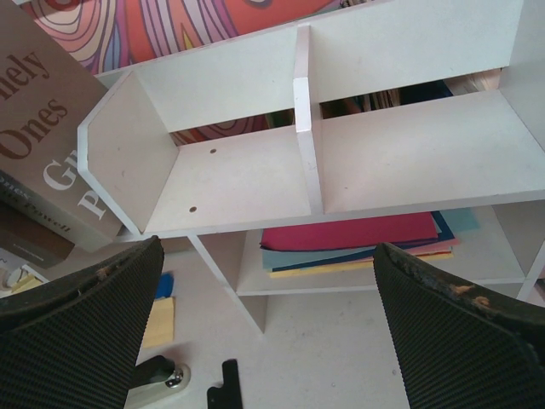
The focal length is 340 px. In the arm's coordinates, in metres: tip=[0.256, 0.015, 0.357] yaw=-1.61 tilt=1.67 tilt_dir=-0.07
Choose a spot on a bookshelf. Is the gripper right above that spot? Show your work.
Bookshelf: pixel (462, 151)
Going straight down, the gripper lands at: (313, 346)
Error right in the image ≈ 0.150 m
Error up in the image ≈ 0.158 m
Image right, in the arm's axes = (cos(yaw), sin(yaw)) = (cos(-1.61), sin(-1.61)) = (-0.039, -0.999)
Image up, in the arm's axes = (-sin(yaw), cos(yaw)) = (0.999, -0.039)
Move = error right × image right + error up × image up = 0.150 × (-0.039, -0.999) + 0.158 × (0.999, -0.039) = (0.152, -0.156) m
Target = tip + move = (0.256, 0.015) + (0.152, -0.156) = (0.408, -0.141) m
Length of the move = √(0.152² + (-0.156)²) = 0.218 m
Lined up (within 0.02 m)? 0.218 ≥ 0.02, so no
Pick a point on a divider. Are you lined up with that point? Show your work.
Divider: pixel (128, 152)
Going straight down, the gripper lands at: (313, 346)
Error right in the image ≈ -0.157 m
Error up in the image ≈ 0.182 m
Image right, in the arm's axes = (cos(yaw), sin(yaw)) = (cos(-1.61), sin(-1.61)) = (-0.039, -0.999)
Image up, in the arm's axes = (-sin(yaw), cos(yaw)) = (0.999, -0.039)
Move = error right × image right + error up × image up = -0.157 × (-0.039, -0.999) + 0.182 × (0.999, -0.039) = (0.188, 0.150) m
Target = tip + move = (0.256, 0.015) + (0.188, 0.150) = (0.444, 0.165) m
Length of the move = √(0.188² + 0.150²) = 0.241 m
Lined up (within 0.02 m)? 0.241 ≥ 0.02, so no
